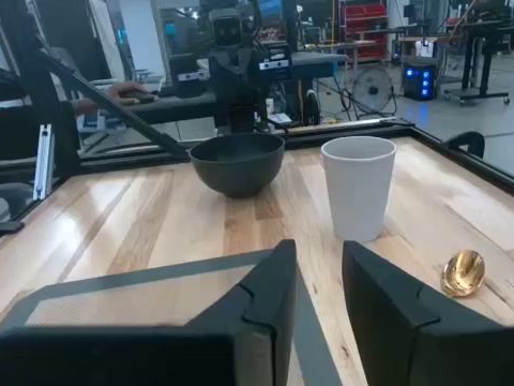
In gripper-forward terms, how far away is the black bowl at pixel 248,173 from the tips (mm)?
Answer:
387mm
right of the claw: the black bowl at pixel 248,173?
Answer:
no
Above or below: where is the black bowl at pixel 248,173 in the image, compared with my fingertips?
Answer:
above
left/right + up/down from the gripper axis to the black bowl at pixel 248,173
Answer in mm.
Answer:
left by 67mm; down by 93mm
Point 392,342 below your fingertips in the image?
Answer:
yes
